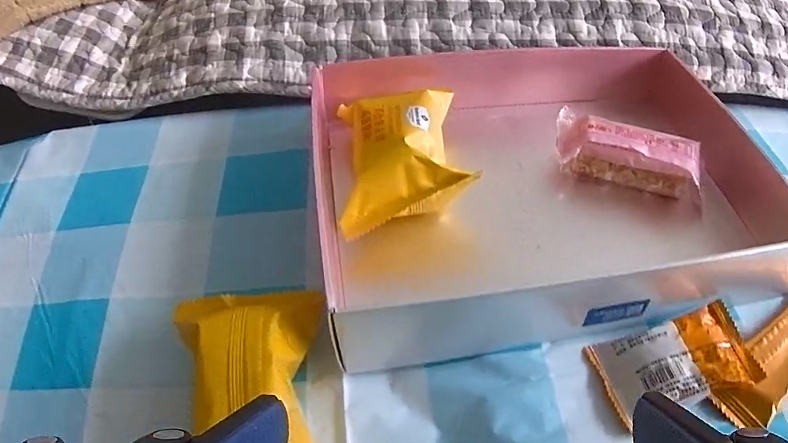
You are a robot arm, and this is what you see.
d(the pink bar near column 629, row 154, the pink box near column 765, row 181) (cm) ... 8.5
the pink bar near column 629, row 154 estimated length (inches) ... 3.5
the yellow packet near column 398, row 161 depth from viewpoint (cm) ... 28.6
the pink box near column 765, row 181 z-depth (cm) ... 30.7
